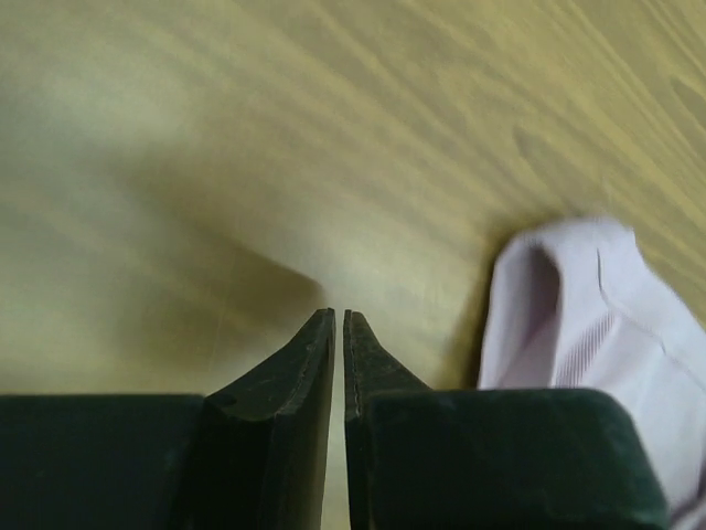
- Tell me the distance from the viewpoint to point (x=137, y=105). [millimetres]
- 131 mm.
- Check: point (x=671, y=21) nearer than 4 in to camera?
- Nope.
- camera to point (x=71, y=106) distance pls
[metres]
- 0.125 m.
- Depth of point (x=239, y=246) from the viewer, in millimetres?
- 151 mm.
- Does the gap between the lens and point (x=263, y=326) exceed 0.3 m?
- Nope.
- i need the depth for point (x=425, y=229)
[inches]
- 6.8 in.
